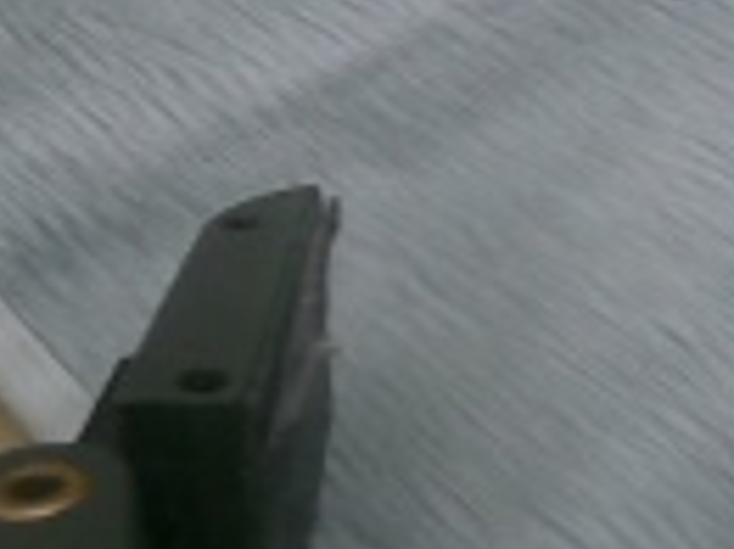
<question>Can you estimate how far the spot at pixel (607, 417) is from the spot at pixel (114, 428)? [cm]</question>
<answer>8.2 centimeters</answer>
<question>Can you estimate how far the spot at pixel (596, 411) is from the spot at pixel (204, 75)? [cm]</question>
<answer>7.1 centimeters</answer>
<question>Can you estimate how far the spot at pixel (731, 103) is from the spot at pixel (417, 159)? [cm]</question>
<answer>5.0 centimeters</answer>
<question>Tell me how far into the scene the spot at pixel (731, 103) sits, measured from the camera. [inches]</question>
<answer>7.1 inches</answer>
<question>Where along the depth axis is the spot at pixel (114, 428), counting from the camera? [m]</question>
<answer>0.076 meters</answer>
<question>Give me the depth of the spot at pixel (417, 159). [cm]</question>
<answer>16.7 centimeters</answer>
